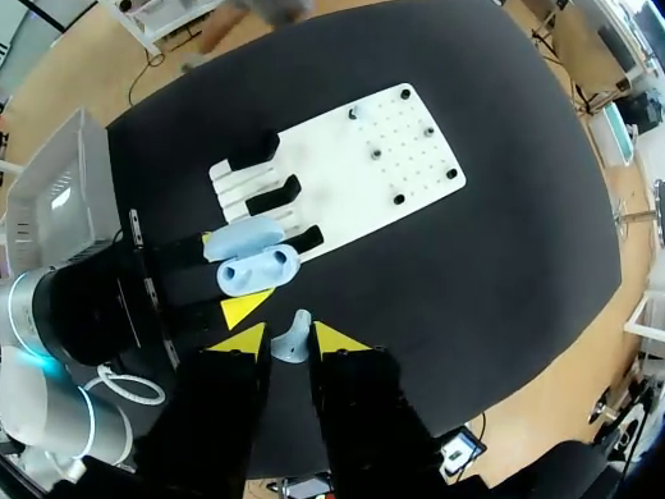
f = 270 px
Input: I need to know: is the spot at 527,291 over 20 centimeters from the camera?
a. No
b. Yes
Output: b. Yes
